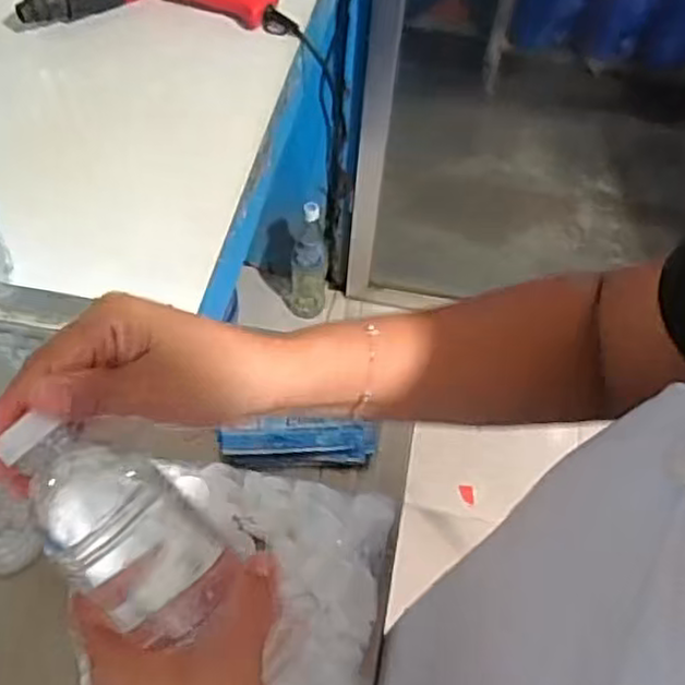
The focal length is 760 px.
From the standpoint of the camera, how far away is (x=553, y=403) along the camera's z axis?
1.418 ft

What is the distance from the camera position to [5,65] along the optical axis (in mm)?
946

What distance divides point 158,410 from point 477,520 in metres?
1.28

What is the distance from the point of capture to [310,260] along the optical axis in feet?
5.31

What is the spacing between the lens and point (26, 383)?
303 mm

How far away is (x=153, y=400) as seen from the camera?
1.073 ft

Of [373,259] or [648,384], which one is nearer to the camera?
[648,384]

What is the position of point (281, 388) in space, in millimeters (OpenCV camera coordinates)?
(-28, 22, 354)

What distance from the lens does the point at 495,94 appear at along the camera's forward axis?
2217 mm

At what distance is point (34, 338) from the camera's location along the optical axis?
627 mm

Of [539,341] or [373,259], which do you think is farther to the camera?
[373,259]

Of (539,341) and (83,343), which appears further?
(539,341)

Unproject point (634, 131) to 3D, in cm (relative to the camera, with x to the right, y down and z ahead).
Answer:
(80.2, -57.2, 218.9)

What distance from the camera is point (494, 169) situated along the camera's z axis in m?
2.13

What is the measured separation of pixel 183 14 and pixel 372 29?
52.3cm

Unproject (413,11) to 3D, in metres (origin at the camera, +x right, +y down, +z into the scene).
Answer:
(0.197, -0.911, 2.232)

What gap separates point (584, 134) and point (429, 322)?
198.8cm

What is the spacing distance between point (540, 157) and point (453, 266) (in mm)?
569

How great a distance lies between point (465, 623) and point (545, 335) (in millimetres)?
160

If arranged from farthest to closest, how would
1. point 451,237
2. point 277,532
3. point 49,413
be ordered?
point 451,237 → point 277,532 → point 49,413

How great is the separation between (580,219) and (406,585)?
3.593 ft

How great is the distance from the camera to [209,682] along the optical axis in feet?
0.90

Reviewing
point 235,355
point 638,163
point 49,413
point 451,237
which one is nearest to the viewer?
point 49,413
